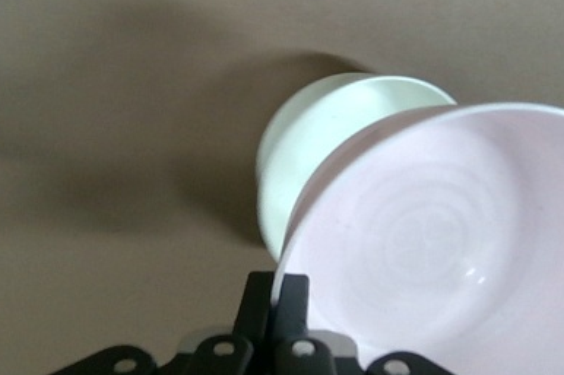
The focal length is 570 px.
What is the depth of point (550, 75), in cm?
34.3
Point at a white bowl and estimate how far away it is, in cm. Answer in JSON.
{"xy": [329, 110], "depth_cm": 26.4}
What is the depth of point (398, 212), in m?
0.179
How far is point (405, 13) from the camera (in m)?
0.298
